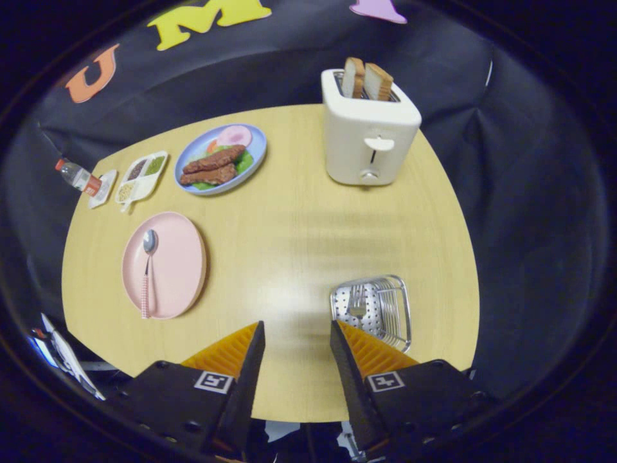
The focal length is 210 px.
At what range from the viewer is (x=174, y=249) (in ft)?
1.04

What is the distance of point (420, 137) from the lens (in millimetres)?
408

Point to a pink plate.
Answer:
(179, 257)

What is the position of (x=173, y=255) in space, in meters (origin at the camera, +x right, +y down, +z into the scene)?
(-0.243, 0.049, 0.313)

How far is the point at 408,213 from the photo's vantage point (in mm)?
333

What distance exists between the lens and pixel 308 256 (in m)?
0.31

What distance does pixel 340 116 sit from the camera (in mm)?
207

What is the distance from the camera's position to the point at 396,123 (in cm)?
20.0

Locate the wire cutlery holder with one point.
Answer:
[391,308]

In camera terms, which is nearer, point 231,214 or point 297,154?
point 231,214

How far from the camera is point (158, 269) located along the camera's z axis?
0.30 metres

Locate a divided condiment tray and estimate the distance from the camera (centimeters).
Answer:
[143,176], 37.1 centimeters

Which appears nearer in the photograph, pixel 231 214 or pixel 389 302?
pixel 389 302

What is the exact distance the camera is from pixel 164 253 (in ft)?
1.04

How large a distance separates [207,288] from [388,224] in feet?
1.05

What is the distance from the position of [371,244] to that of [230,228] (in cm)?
23.4

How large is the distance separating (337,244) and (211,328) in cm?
25.4

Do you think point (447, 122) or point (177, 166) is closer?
point (177, 166)

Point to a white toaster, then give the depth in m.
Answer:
(369, 132), 0.220 m

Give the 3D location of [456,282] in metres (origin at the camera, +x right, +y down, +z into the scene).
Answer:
(0.252, 0.098, 0.275)

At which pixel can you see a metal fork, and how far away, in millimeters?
(357, 303), 272 millimeters

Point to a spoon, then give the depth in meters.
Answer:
(146, 273), 0.281 meters

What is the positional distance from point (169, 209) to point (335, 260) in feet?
1.14
